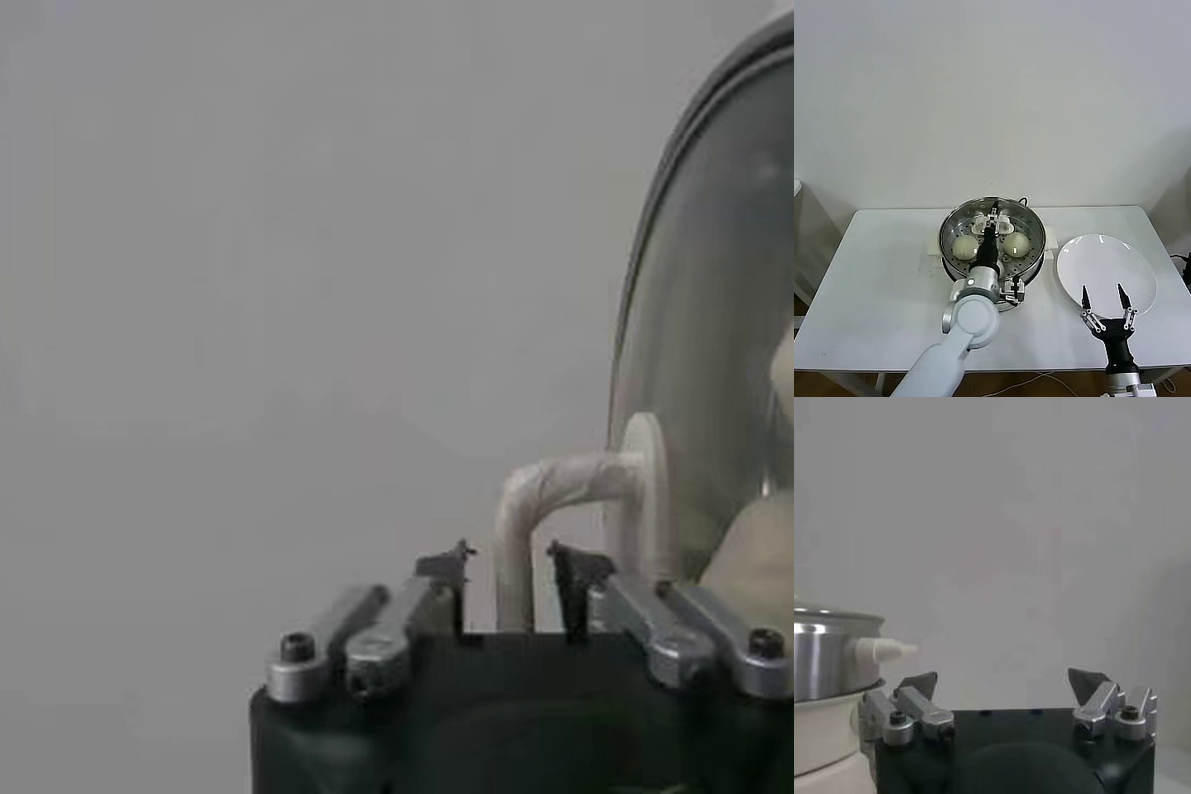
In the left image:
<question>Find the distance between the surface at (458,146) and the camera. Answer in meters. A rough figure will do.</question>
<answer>0.52 meters</answer>
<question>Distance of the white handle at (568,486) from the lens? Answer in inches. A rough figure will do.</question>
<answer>8 inches</answer>
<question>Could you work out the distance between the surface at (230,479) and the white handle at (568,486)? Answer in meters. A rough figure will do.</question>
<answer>0.37 meters</answer>
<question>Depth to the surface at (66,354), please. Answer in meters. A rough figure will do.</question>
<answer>0.53 meters</answer>
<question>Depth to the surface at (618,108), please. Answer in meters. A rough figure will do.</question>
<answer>0.52 meters</answer>
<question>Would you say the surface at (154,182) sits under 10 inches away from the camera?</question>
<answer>No</answer>
